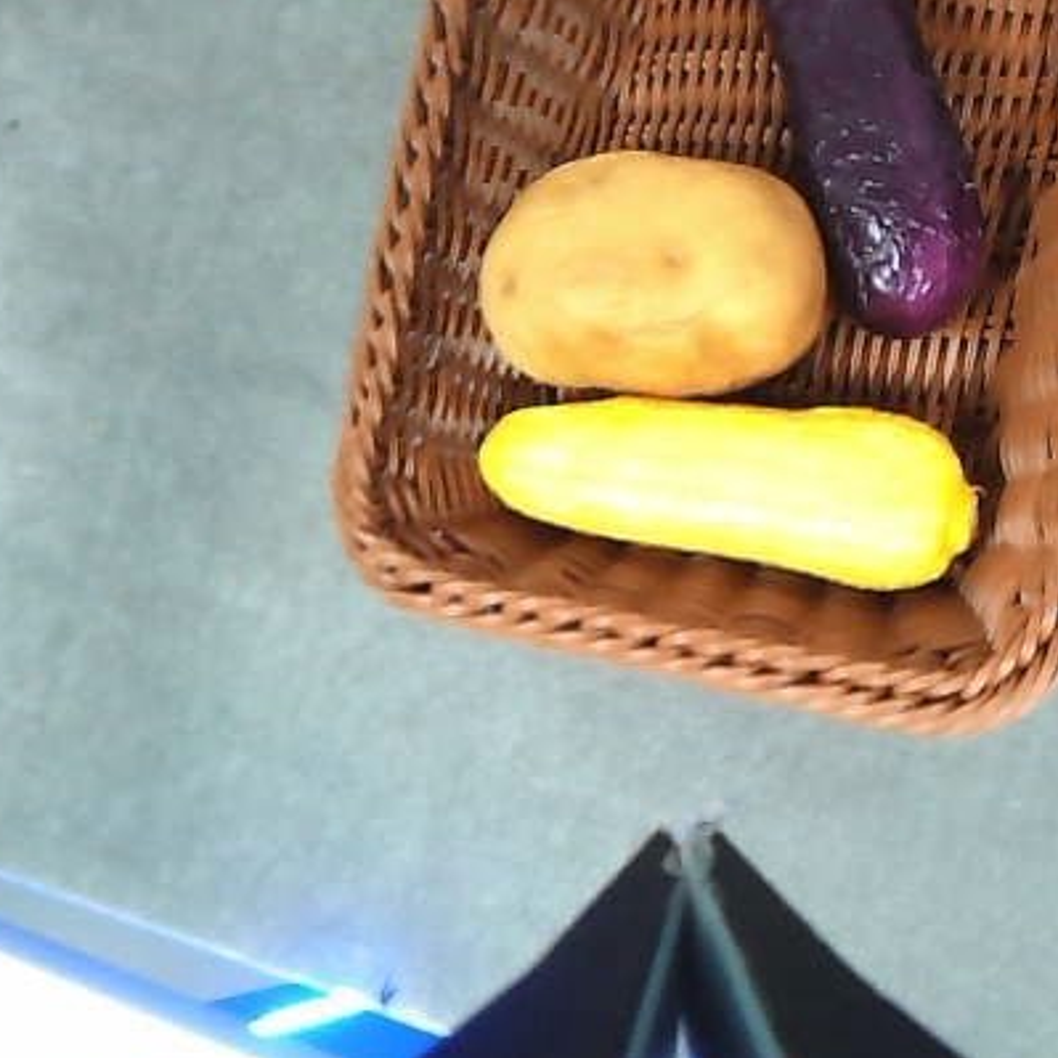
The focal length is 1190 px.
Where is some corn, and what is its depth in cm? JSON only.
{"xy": [730, 491], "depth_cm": 29.5}
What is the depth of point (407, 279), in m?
0.311
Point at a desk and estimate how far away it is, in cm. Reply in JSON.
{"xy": [96, 526], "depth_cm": 40.8}
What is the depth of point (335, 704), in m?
0.383
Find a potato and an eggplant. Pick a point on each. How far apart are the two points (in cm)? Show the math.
Potato: at (650, 274), depth ≈ 28.3 cm
Eggplant: at (873, 144), depth ≈ 28.8 cm
Offset in the image plane ≈ 6.2 cm
Depth offset = 28.8 - 28.3 = 0.5 cm
Distance = √(offset in the image plane² + depth offset²) = √(6.2² + 0.5²) = 6.2 cm
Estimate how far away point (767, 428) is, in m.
0.295
